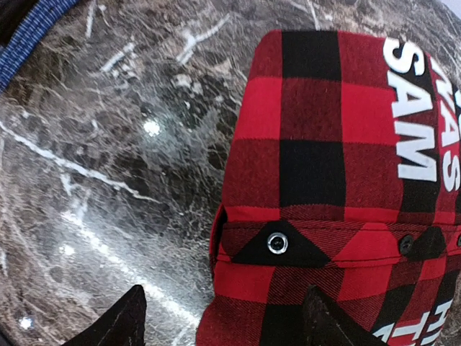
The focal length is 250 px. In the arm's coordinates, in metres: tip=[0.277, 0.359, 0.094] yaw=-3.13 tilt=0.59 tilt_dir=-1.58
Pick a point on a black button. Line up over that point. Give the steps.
Black button: pixel (407, 241)
Where the gripper would land: (224, 274)
Gap right in the picture: about 0.111 m
Gap up in the picture: about 0.013 m
Picture right, in the arm's axes = (cos(yaw), sin(yaw)) = (cos(-3.13), sin(-3.13)) = (-1.000, -0.012)
Picture up, in the arm's axes = (-sin(yaw), cos(yaw)) = (0.012, -1.000)
Move = gap right * picture right + gap up * picture up = 0.111 * (-1.000, -0.012) + 0.013 * (0.012, -1.000) = (-0.111, -0.014) m
Target = tip + move = (0.277, 0.359) + (-0.111, -0.014) = (0.166, 0.345) m
Length of the move = sqrt((-0.111)^2 + (-0.014)^2) = 0.112 m
Lined up to begin with (within 0.02 m)? 0.112 >= 0.02, so no
